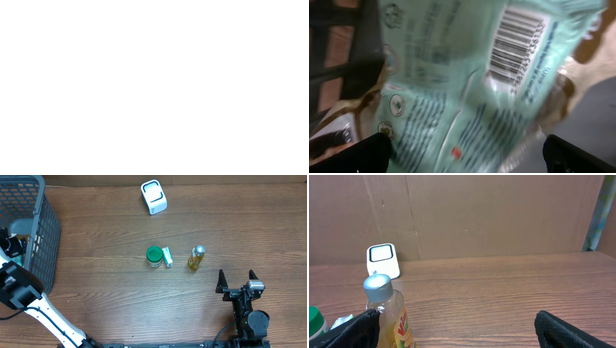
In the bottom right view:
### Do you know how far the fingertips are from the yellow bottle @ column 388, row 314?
13.2 cm

